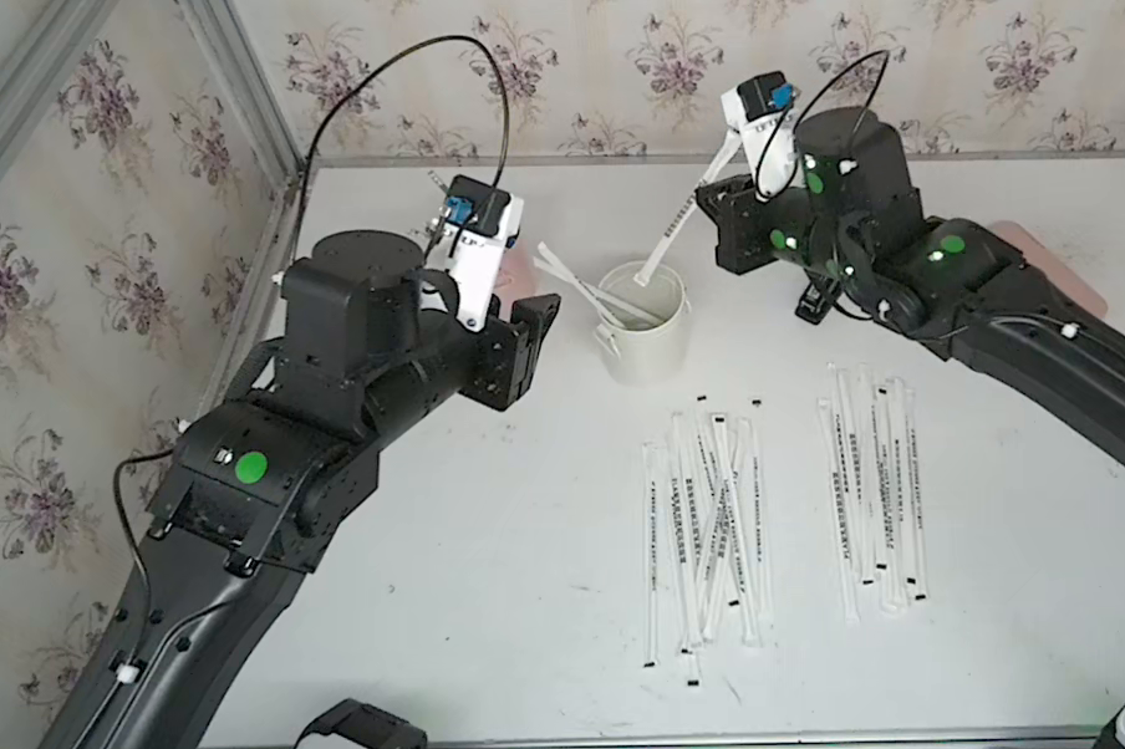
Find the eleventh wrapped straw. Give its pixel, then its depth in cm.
(757, 446), 95.7 cm
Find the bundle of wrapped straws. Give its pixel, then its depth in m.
(622, 311), 0.970 m
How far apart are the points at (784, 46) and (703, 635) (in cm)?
69.3
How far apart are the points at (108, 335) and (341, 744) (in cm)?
49.7
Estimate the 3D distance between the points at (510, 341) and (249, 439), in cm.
16.9
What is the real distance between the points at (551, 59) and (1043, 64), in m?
0.633
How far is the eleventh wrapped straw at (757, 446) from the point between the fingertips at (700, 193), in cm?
31.3
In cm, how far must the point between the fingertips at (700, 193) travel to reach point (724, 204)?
10.9
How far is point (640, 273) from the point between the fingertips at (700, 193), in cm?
14.0
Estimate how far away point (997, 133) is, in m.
1.257
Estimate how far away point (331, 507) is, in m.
0.450
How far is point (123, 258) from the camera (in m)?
0.929
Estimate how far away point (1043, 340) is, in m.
0.527
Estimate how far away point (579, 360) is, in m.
1.023
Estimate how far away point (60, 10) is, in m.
0.807
